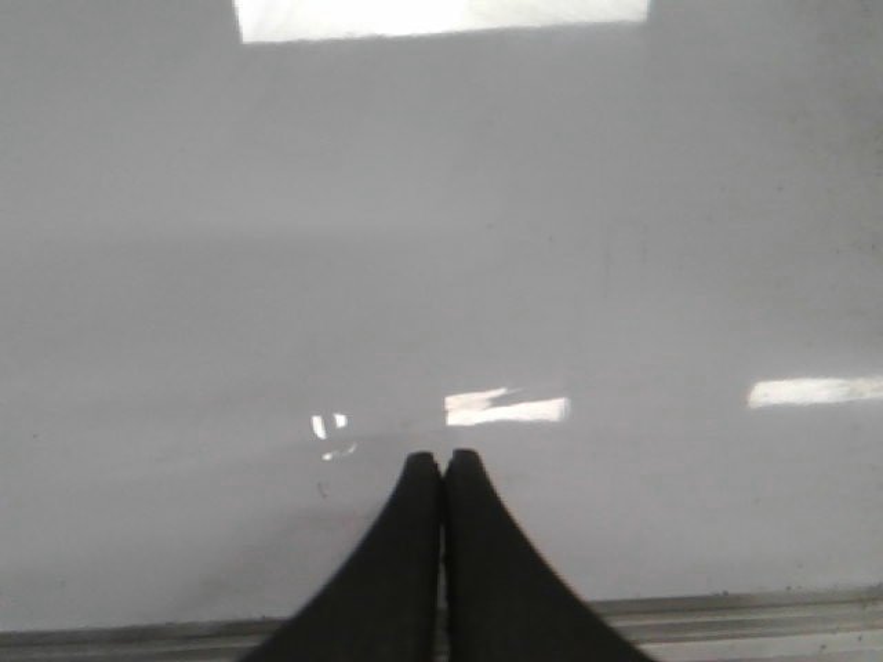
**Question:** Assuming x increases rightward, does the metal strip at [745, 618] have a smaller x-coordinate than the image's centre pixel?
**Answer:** No

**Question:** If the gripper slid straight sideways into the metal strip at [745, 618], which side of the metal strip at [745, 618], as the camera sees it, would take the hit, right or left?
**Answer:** Left

